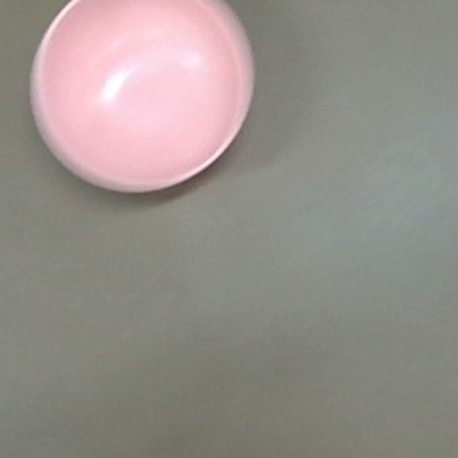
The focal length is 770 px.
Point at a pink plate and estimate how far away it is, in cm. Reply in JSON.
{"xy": [141, 78], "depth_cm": 52.8}
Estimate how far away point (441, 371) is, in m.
0.53
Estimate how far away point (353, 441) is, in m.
0.53
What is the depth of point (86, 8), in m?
0.50
